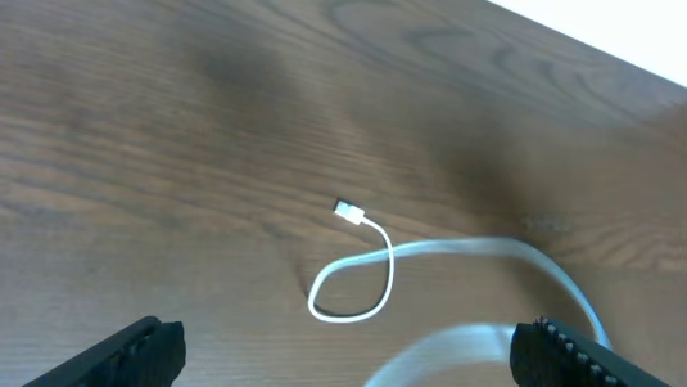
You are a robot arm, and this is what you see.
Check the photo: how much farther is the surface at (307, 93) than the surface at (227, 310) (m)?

The range offset of the surface at (307, 93) beyond the surface at (227, 310) is 0.079 meters.

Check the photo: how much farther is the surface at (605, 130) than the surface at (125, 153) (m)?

The range offset of the surface at (605, 130) beyond the surface at (125, 153) is 0.294 meters.

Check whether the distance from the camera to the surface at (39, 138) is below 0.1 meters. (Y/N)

N

